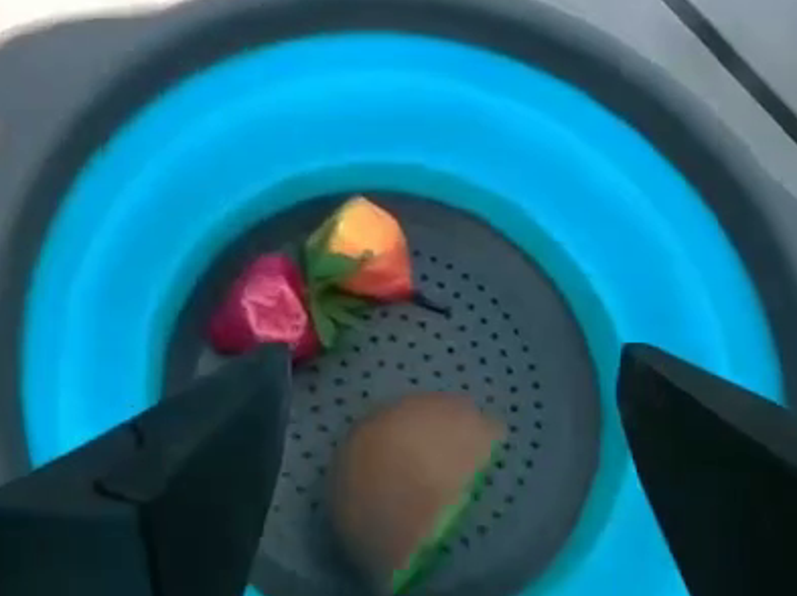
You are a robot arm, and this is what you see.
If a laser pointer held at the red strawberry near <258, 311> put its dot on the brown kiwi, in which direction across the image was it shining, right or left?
right
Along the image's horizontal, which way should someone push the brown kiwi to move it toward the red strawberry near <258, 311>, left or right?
left
